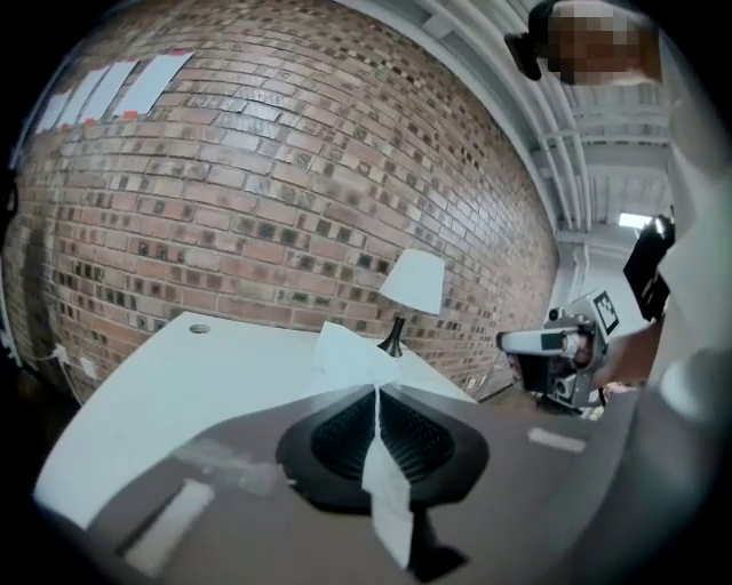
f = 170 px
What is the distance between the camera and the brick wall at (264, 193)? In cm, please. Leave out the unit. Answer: 40.9
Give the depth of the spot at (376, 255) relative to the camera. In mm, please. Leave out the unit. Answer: 613
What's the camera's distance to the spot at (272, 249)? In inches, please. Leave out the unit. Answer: 18.2
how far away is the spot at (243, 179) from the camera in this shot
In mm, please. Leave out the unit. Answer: 370
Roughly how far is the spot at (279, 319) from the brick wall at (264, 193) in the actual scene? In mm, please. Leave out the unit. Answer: 389
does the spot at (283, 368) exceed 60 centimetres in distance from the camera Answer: No.
